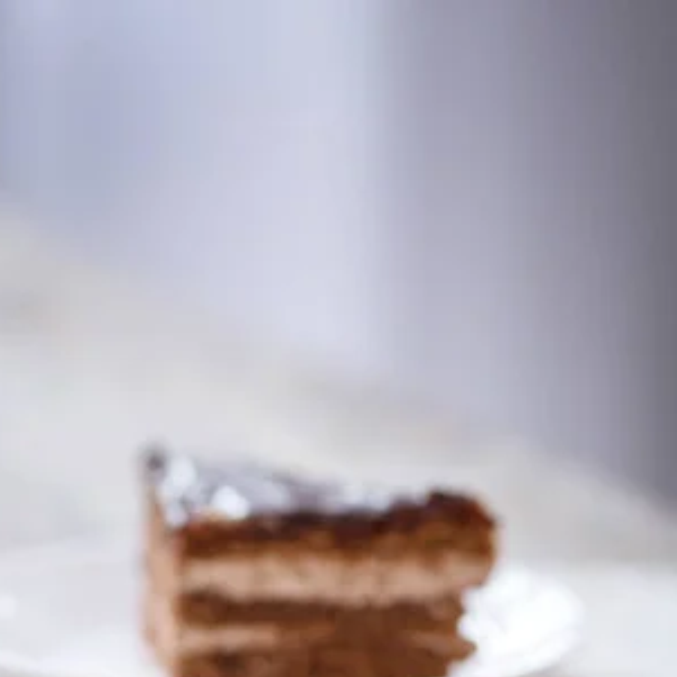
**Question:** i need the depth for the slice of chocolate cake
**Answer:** From the viewpoint of this photo, the slice of chocolate cake is 869 mm away.

